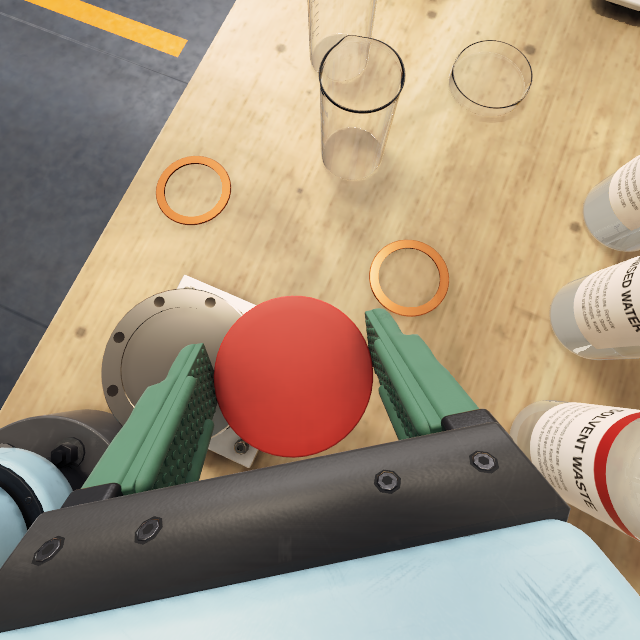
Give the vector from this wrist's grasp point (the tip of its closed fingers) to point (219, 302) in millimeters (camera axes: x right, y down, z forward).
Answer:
(-60, -28, 82)

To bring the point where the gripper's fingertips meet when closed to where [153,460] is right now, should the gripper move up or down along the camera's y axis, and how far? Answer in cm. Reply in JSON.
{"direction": "down", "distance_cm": 2.3}

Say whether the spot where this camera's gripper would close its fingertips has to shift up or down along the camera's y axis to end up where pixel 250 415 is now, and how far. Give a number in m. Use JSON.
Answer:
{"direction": "down", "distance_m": 0.028}

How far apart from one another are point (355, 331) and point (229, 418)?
7.0cm

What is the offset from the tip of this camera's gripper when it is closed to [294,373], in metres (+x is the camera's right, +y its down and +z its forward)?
(0.002, 0.009, -0.007)

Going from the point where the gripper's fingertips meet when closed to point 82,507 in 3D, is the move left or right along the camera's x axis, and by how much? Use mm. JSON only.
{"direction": "left", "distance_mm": 33}

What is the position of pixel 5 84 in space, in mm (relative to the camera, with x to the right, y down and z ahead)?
(-1414, -1059, 1422)

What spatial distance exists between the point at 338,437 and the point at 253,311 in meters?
0.07

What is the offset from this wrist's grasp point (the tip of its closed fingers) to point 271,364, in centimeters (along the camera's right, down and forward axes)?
(-0.8, 0.5, -0.6)

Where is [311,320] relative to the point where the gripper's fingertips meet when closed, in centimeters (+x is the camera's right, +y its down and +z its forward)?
(1.0, -1.5, -0.2)

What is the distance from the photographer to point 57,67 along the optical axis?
143.4 cm

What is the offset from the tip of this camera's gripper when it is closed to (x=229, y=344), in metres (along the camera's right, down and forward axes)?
(-0.028, -0.004, -0.004)

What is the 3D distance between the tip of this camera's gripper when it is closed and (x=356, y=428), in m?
0.18

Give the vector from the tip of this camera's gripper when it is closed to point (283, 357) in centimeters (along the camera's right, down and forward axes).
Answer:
(-0.3, 0.2, -0.5)

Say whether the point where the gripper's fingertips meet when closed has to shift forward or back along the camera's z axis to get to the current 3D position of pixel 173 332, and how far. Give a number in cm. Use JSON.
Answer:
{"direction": "forward", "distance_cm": 8.0}

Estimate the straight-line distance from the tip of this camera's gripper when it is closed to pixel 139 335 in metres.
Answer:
0.14

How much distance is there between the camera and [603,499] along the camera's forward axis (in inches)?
7.74

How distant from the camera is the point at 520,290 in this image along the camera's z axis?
1.061ft

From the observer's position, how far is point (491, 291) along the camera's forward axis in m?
0.32
